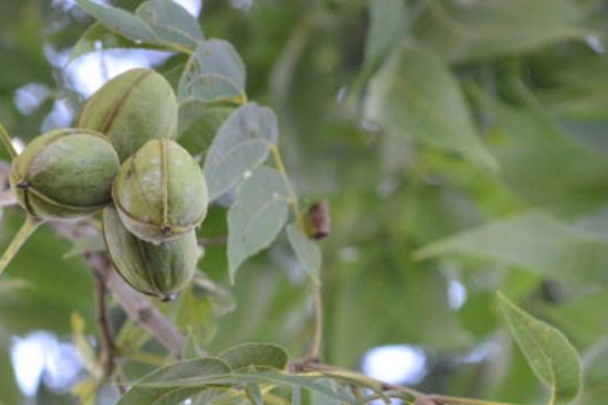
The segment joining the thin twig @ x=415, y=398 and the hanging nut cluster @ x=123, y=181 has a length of five inches.
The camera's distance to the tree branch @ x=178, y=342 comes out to thirty-three inches.
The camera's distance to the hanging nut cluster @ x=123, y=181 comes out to twenty-seven inches.
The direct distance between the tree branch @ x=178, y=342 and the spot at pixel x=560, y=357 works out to six inches.
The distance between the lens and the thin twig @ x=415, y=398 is twenty-nine inches.
